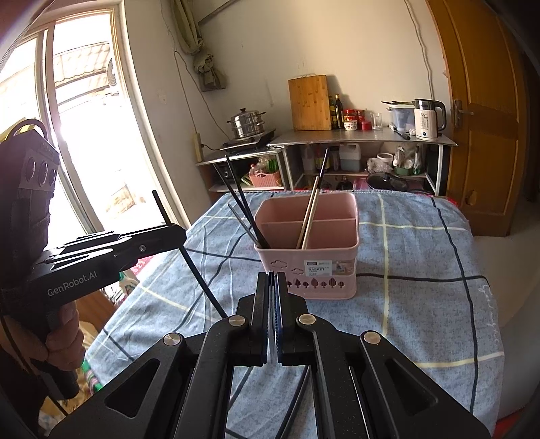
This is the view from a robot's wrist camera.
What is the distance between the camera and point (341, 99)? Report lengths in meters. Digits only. 1.28
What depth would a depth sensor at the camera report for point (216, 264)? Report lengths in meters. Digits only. 0.45
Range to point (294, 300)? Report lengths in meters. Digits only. 0.09
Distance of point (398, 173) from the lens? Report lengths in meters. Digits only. 1.24
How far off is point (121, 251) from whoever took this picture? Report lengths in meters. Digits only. 0.10
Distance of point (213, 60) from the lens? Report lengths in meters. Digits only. 1.39
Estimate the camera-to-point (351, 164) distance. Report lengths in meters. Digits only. 1.42
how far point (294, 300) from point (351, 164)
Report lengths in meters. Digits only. 1.54
